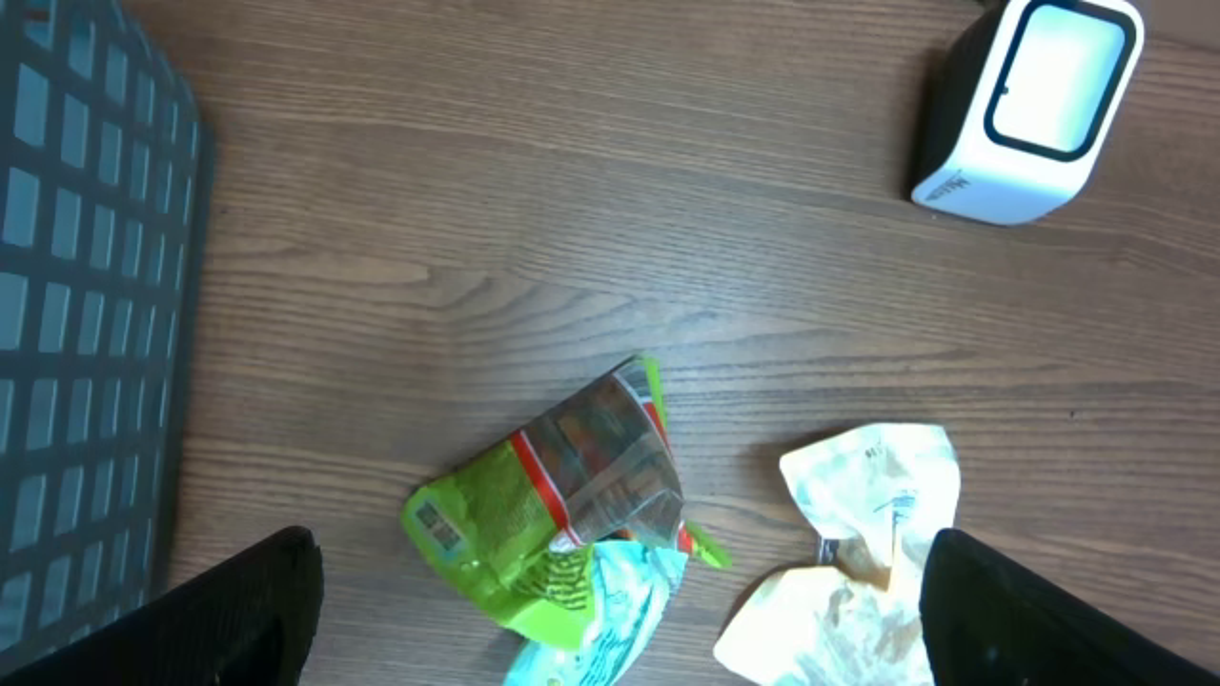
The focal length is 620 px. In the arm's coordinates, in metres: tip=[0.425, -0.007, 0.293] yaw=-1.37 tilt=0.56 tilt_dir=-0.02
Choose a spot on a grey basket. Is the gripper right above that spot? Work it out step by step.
Grey basket: at (103, 134)
Where the gripper would land: (548, 441)
Error right in the picture: about -0.195 m
Error up in the picture: about 0.135 m
Picture right, in the arm's axes = (cos(yaw), sin(yaw)) = (cos(-1.37), sin(-1.37)) = (0.199, -0.980)
Picture up, in the arm's axes = (-sin(yaw), cos(yaw)) = (0.980, 0.199)
Move = error right * picture right + error up * picture up = -0.195 * (0.199, -0.980) + 0.135 * (0.980, 0.199) = (0.093, 0.218) m
New position = tip + move = (0.425, -0.007) + (0.093, 0.218) = (0.518, 0.211) m
Length of the move = sqrt(0.093^2 + 0.218^2) = 0.237 m
Lined up (within 0.02 m)? 0.237 >= 0.02, so no
